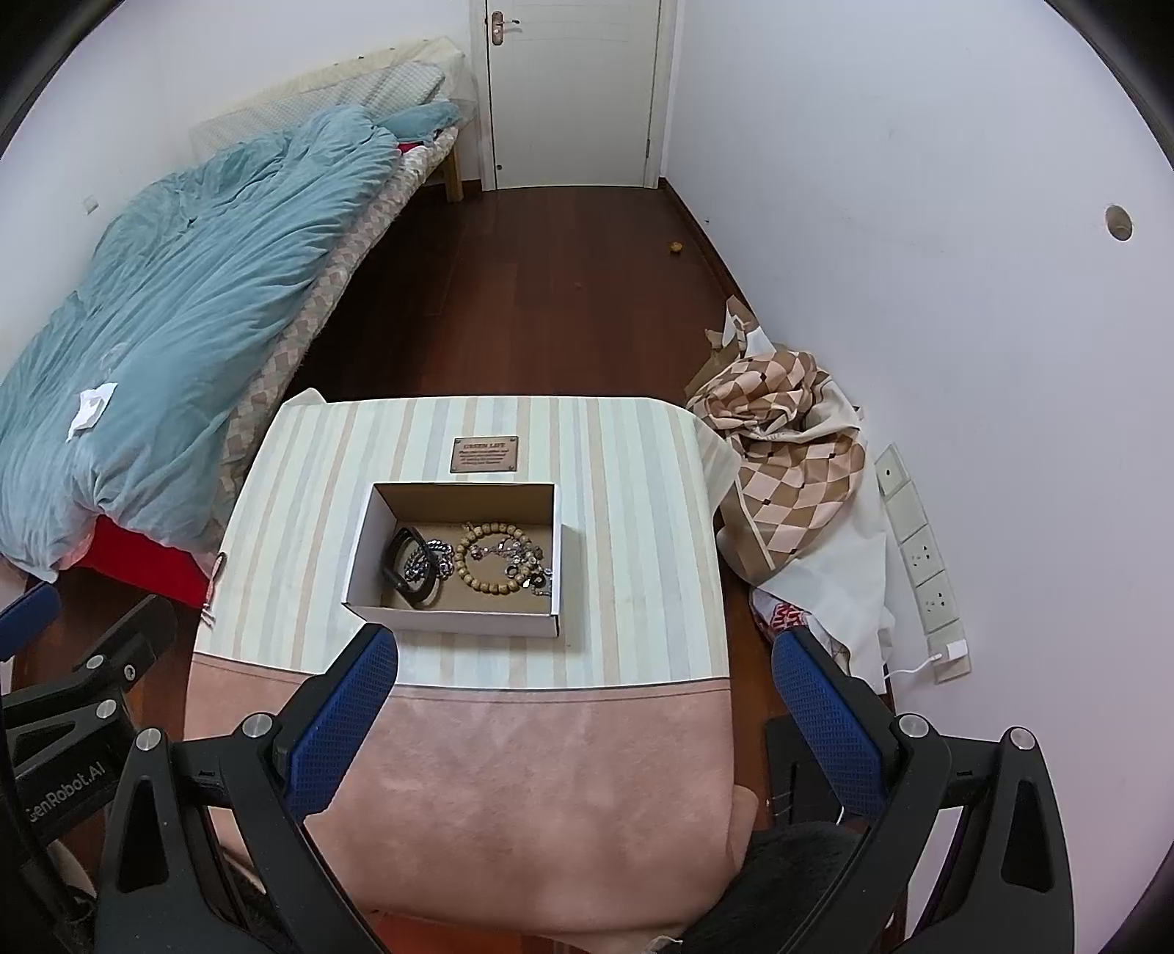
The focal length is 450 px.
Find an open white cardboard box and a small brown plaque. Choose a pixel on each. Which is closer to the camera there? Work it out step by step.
Open white cardboard box: pixel (451, 621), depth ≈ 35.2 cm
Small brown plaque: pixel (485, 453), depth ≈ 49.9 cm
Compare the depths: 35.2 < 49.9
Closer: open white cardboard box
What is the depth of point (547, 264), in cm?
152.0
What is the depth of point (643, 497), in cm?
47.6
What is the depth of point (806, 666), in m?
0.089
